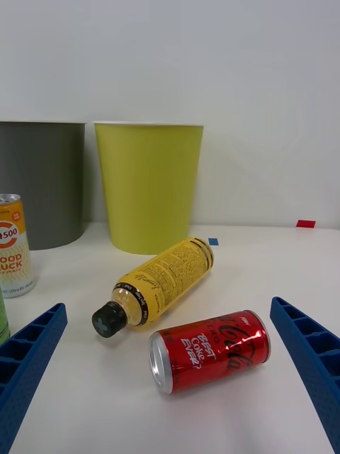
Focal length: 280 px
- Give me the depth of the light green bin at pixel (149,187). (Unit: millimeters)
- 464 mm
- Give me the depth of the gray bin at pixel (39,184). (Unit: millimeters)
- 477 mm
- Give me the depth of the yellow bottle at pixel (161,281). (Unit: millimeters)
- 323 mm
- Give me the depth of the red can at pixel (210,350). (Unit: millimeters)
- 240 mm
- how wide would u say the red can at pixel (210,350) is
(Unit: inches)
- 2.1 in
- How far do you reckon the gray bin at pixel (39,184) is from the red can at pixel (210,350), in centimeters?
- 39.5 cm
